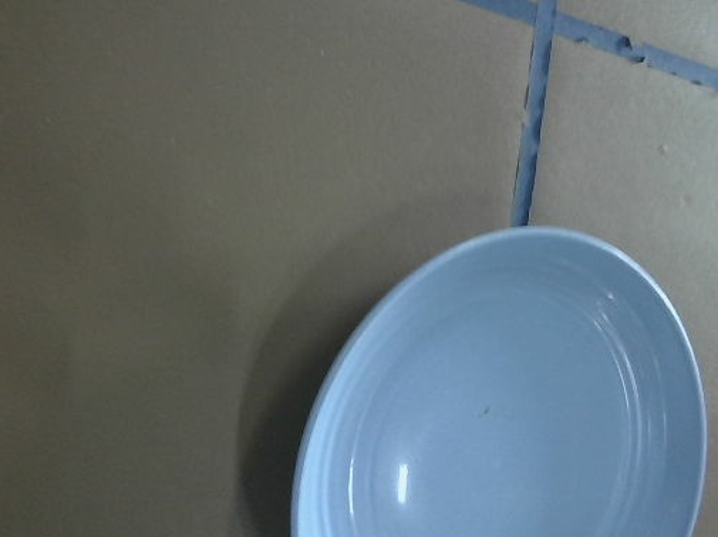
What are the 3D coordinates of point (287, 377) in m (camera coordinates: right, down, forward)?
(-0.026, 0.040, 0.244)

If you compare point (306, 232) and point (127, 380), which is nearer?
point (127, 380)

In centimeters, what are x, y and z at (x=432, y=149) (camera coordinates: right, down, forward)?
(3.0, -4.7, 26.2)

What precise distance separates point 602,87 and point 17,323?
9.95 inches

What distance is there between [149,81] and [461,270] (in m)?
0.129

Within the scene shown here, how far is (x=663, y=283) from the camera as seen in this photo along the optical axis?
0.319 metres

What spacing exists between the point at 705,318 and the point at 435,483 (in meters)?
0.171

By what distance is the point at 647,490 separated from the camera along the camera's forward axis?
0.310 metres

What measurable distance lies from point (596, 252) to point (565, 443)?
0.295ft

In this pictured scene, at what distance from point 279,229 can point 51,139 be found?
0.078 m

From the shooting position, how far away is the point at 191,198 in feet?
0.740

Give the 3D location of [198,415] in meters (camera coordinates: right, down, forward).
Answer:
(-0.055, 0.051, 0.231)

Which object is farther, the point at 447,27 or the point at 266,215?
the point at 447,27

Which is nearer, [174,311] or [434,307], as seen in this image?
[174,311]

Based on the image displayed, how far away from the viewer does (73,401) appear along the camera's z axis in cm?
21.5

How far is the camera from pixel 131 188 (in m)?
0.217

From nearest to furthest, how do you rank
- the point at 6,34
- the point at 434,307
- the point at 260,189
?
the point at 6,34 < the point at 260,189 < the point at 434,307

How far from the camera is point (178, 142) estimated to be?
223 millimetres

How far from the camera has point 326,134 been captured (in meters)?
0.243

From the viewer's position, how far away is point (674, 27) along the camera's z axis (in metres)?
0.311

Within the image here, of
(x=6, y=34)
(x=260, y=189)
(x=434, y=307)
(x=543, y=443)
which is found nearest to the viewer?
(x=6, y=34)

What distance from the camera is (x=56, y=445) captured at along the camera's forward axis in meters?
0.213

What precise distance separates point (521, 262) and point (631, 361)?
0.280 ft
